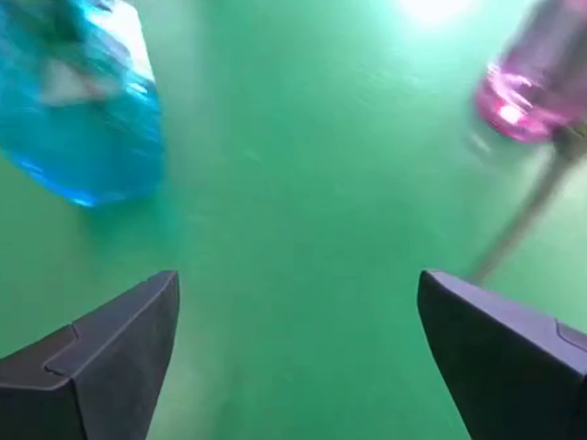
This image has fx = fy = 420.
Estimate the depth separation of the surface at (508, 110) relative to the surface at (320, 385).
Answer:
8.1 cm.
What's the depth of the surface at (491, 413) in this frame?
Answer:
8.0 cm.
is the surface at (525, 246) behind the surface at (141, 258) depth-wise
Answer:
Yes.
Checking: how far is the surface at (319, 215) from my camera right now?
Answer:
25.4 cm.
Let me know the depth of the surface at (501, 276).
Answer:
25.2 cm.
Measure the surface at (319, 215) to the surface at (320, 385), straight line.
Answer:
9.6 cm.
